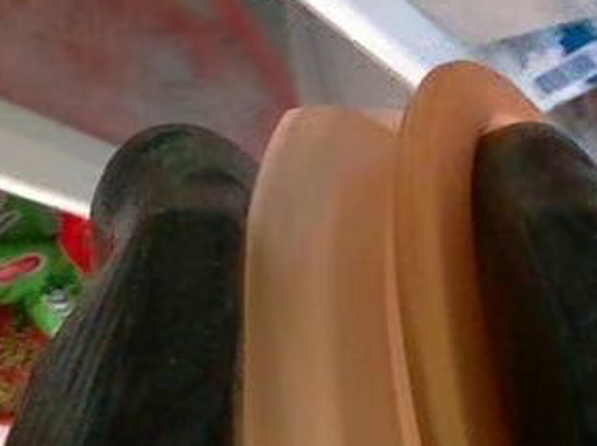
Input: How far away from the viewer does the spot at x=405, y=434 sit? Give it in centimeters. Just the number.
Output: 6.9
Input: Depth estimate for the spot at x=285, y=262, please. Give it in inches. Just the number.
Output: 3.2
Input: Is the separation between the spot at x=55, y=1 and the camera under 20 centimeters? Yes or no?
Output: No.
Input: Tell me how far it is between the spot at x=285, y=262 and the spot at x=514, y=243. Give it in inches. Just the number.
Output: 0.8
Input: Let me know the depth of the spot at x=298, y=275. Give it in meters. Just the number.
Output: 0.079
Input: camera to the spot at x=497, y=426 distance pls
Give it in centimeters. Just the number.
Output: 6.9
